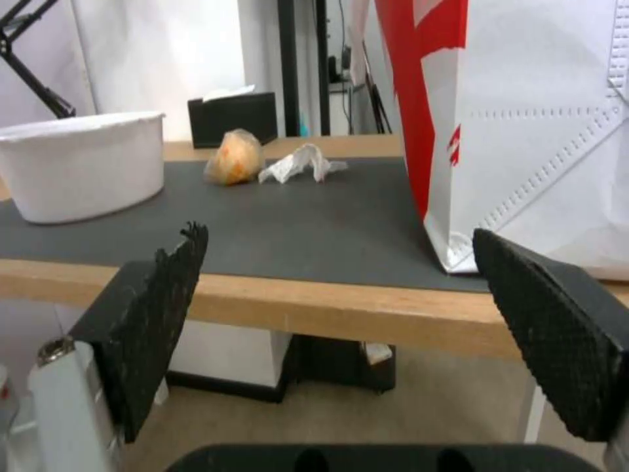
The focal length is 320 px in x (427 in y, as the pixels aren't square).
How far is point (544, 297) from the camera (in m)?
0.09
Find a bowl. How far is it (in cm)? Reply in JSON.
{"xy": [81, 172], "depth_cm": 40.5}
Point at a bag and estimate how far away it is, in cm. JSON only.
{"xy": [525, 130], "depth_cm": 22.1}
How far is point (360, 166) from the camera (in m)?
0.57
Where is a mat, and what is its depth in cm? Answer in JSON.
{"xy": [295, 223], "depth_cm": 37.9}
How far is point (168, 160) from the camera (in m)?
0.73
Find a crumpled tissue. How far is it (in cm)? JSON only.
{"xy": [298, 164], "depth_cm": 52.0}
